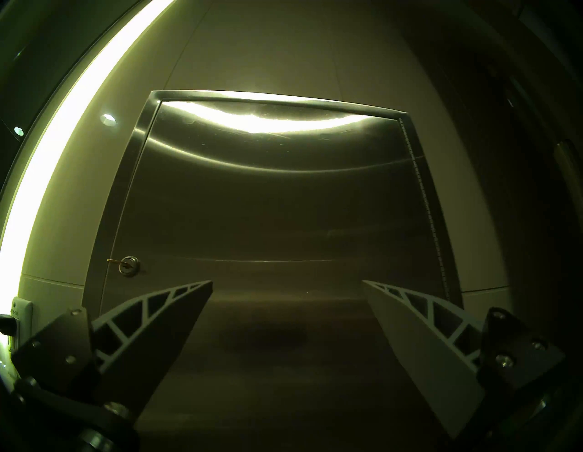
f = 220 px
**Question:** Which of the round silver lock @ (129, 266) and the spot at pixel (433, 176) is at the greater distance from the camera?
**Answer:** the spot at pixel (433, 176)

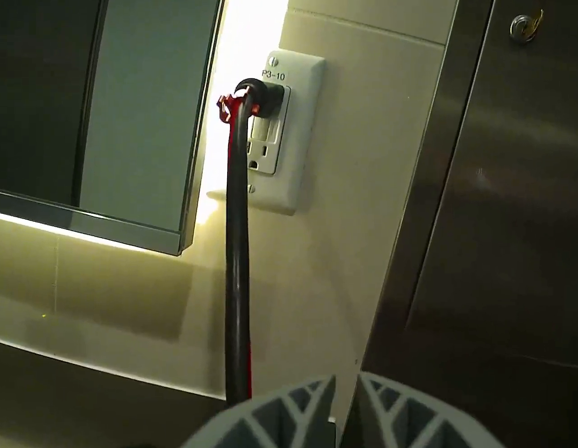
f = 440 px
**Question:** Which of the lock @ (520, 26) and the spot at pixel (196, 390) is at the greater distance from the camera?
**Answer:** the spot at pixel (196, 390)

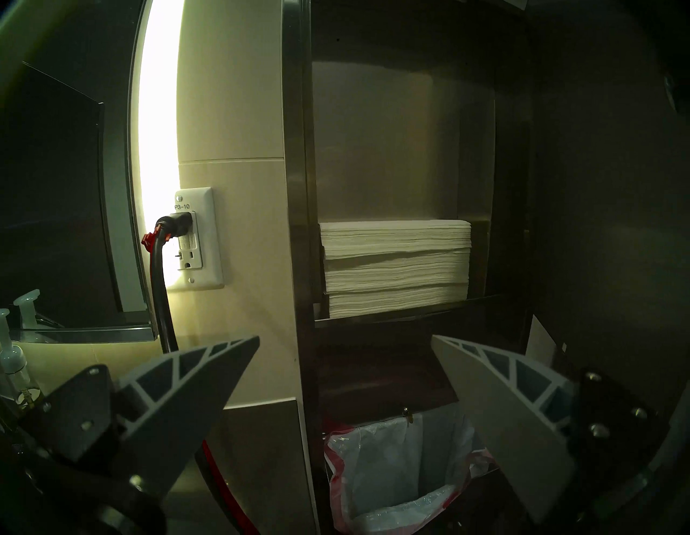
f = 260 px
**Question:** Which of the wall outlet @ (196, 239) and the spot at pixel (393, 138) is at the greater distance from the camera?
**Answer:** the spot at pixel (393, 138)

